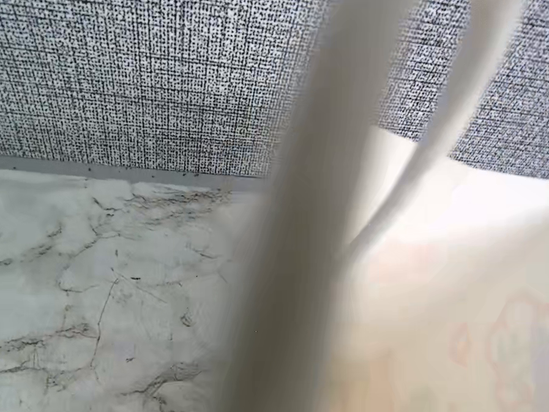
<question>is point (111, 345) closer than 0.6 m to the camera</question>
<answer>yes</answer>
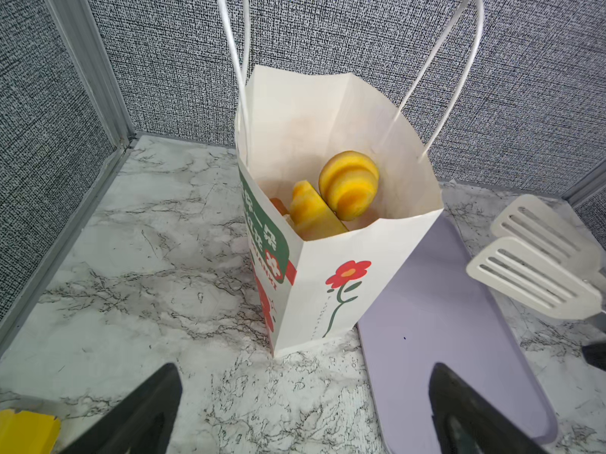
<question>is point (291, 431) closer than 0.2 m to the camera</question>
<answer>no</answer>
